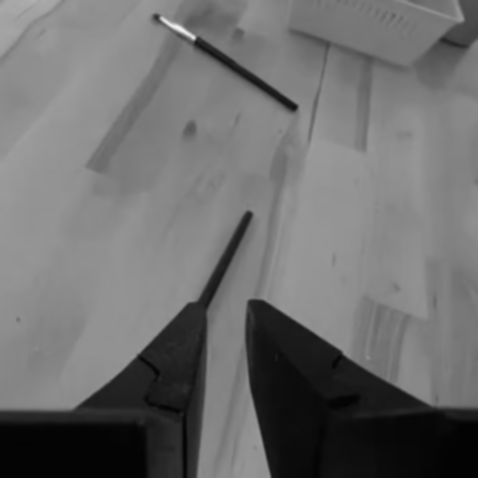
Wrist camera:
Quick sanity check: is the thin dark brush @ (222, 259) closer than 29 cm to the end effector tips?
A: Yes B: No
A
